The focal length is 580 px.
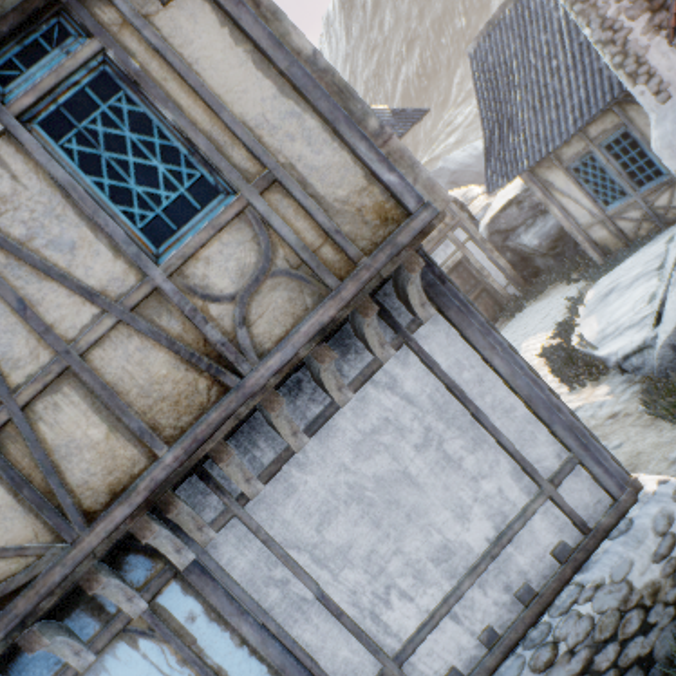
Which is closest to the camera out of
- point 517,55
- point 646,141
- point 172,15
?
point 172,15

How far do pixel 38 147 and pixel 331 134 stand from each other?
2046mm

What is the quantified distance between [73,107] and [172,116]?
2.20 feet

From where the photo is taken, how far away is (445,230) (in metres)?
17.5

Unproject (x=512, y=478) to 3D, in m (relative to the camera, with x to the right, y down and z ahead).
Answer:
(1.44, 1.21, 5.04)

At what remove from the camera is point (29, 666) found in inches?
145

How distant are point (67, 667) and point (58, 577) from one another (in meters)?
0.99

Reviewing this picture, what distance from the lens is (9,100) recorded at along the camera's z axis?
381cm

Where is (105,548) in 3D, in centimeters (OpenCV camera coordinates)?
(-155, 141, 357)

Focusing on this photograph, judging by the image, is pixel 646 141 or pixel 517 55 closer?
pixel 646 141

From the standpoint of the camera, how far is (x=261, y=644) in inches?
163

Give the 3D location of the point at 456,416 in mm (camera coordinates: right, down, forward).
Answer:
(962, 685, 4987)

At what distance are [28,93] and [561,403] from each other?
189 inches

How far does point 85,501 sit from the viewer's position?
3487mm

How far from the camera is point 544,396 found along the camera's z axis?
5256 millimetres

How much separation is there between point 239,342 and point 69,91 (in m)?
2.06

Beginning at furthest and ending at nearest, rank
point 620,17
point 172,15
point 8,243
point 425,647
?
1. point 620,17
2. point 425,647
3. point 172,15
4. point 8,243

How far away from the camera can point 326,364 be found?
14.2 ft

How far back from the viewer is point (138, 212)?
3.93 metres

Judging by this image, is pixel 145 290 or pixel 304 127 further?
pixel 304 127

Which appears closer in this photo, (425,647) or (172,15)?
(172,15)

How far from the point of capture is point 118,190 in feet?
12.8

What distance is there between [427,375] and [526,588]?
1945mm
